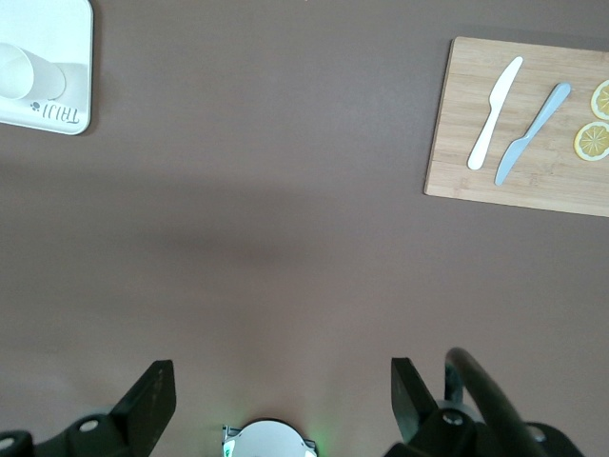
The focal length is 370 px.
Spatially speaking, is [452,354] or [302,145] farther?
[302,145]

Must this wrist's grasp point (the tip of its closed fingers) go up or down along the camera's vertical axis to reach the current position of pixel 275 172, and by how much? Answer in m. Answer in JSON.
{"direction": "up", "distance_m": 0.155}

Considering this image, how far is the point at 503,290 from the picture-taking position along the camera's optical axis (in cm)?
64.0

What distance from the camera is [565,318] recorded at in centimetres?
64.5

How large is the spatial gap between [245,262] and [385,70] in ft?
1.28

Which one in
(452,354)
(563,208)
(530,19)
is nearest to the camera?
(452,354)

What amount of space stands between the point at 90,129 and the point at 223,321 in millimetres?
402

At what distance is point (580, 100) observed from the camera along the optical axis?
1.827 ft

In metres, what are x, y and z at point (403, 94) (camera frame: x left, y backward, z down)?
(-0.152, -0.576, -0.212)

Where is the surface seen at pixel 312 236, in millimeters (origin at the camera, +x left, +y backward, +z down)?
(-10, -635, 11)

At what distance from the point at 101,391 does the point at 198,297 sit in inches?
11.75

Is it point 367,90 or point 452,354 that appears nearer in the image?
point 452,354

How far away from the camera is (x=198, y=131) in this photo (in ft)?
1.98

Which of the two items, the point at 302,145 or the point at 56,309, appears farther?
the point at 56,309

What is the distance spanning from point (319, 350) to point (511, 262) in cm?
37.3

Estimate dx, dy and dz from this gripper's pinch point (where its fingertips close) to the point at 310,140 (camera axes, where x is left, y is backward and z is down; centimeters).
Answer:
(-1.7, -43.5, -20.5)

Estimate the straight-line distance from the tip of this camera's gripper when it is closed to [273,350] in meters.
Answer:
0.55

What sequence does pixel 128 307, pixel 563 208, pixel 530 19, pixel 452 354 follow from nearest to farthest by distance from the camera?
1. pixel 452 354
2. pixel 530 19
3. pixel 563 208
4. pixel 128 307

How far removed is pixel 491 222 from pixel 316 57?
15.42 inches

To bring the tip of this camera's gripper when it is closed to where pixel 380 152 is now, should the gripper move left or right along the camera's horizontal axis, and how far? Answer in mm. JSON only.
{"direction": "right", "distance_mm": 130}

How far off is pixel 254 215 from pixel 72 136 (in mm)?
334

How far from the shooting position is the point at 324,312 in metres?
0.67

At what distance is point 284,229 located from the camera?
63.4cm

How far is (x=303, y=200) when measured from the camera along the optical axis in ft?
2.04

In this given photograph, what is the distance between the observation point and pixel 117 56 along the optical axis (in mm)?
584

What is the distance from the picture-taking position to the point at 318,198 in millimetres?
620

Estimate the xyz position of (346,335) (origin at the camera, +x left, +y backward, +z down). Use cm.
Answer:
(-7.3, -67.4, 19.3)
